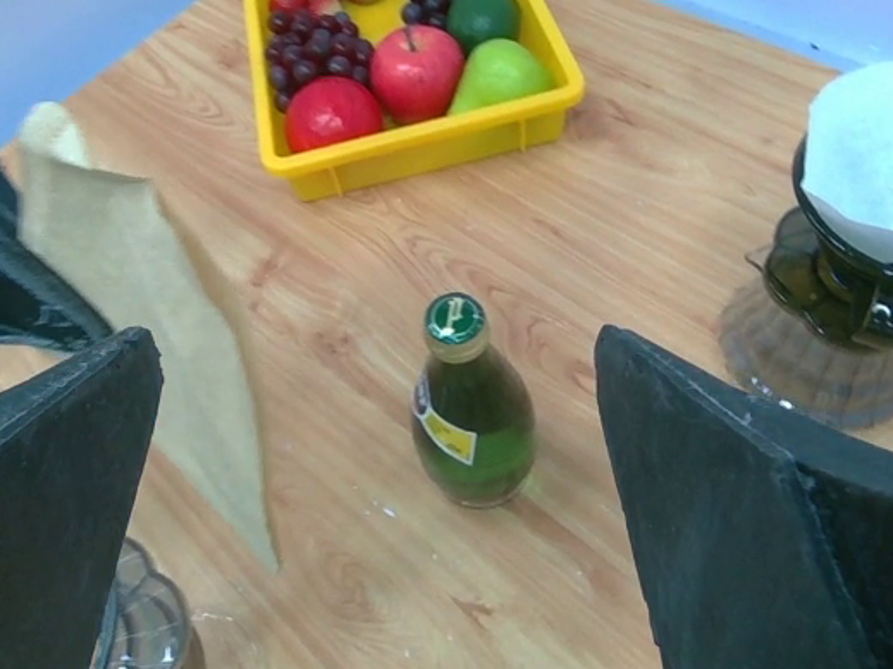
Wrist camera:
(1) The brown paper coffee filter sits on which side of the fingers, left or right?
Solution: left
